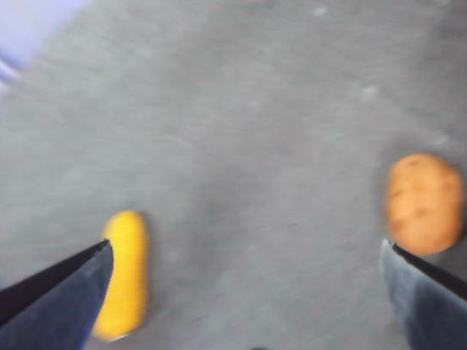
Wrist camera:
TCP correction for the corn cob seen at <124, 273> - Left by 13.5 cm, down by 17.2 cm.
fingertip-to-potato seen at <425, 203> distance - 24.6 cm.
the corn cob seen at <124, 273> approach-axis distance ahead of gripper - 22.9 cm.
